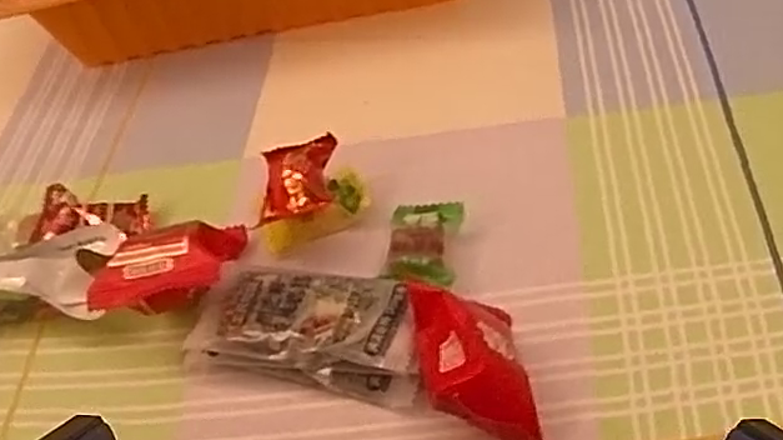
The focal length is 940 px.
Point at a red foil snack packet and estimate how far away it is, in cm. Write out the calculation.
Pixel: (472, 373)
Edges: (422, 387), (517, 357)
Size in pixels = sqrt((517 - 422)**2 + (387 - 357)**2) = 100 px
Physical size ~ 3.1 cm
Distance = focal length * physical size / size in pixels = 940 * 3.1 / 100 = 29.1 cm
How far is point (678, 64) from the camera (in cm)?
42.7
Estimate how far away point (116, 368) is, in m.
0.341
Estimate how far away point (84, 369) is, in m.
0.342
